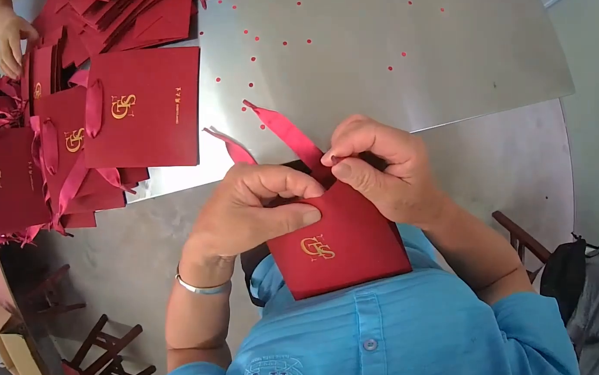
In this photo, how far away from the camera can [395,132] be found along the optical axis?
189 mm

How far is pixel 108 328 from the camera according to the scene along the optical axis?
1223 millimetres

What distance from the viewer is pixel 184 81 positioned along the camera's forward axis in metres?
0.262

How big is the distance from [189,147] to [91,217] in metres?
0.189

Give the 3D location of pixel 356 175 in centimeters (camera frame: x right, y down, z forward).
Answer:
(4.3, -0.8, 19.8)

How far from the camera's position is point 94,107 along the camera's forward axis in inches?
8.65

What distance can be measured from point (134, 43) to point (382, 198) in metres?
0.309

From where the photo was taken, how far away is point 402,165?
7.77 inches

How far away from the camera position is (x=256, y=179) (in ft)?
0.667

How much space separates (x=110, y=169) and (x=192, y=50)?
0.169 meters

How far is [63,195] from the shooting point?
22.3cm

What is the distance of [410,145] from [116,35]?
33.3 centimetres

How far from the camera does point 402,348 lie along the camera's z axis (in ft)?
0.597

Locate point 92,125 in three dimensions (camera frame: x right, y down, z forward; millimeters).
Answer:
(-227, -65, 222)

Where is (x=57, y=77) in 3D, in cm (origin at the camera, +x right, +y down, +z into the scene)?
(-35.7, -15.8, 24.6)

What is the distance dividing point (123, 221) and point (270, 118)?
122.0 centimetres

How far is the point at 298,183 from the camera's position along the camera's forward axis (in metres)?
0.205
